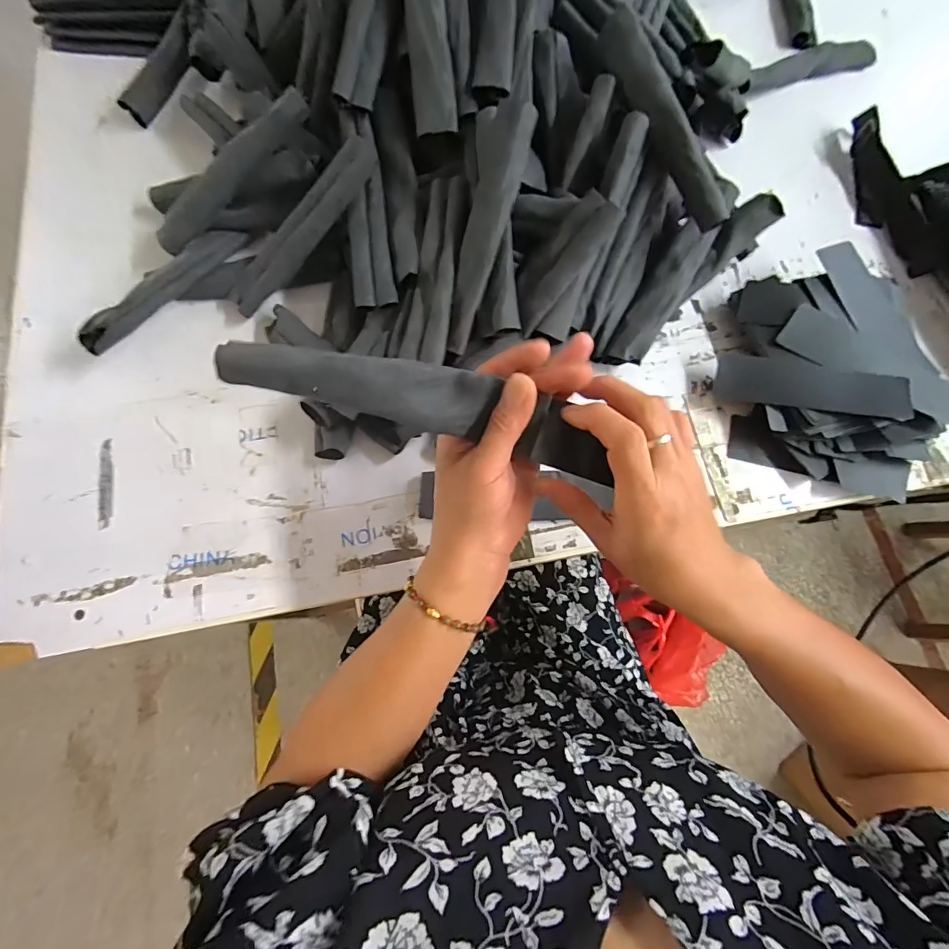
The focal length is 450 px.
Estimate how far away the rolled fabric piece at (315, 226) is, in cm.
40.8
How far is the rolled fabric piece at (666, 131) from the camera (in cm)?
36.9
